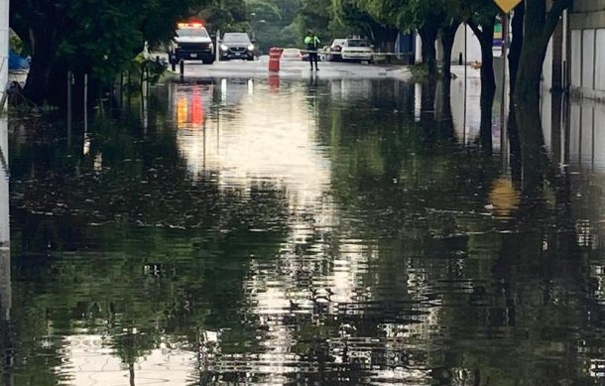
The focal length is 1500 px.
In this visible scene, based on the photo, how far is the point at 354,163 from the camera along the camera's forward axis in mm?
21250

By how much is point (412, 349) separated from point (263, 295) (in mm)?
2097

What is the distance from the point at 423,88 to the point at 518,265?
39.5 m

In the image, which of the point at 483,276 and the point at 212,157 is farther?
the point at 212,157

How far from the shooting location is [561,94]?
4578cm

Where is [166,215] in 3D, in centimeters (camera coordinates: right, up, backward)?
(-137, -23, -1512)

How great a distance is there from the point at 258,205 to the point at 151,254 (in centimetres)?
347

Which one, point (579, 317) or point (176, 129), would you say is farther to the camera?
point (176, 129)

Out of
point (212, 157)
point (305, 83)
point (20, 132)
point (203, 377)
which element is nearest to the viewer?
point (203, 377)

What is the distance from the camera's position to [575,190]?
1788 cm

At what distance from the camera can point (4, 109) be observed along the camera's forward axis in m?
30.6

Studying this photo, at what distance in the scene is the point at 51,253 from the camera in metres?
12.5

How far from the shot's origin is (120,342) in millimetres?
9008

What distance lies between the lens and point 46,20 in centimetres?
3297

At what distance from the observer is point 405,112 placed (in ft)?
116

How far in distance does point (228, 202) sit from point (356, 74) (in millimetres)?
48908

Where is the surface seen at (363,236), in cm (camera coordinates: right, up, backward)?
(55, -40, -1367)

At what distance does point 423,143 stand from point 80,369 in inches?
686

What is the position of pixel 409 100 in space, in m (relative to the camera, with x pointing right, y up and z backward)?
(2.97, 2.57, -41.88)

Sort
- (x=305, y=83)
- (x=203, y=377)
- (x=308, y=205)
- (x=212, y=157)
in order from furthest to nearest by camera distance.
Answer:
(x=305, y=83)
(x=212, y=157)
(x=308, y=205)
(x=203, y=377)

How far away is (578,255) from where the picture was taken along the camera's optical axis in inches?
498

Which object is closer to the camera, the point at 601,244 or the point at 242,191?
the point at 601,244

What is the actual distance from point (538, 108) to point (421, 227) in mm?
23754
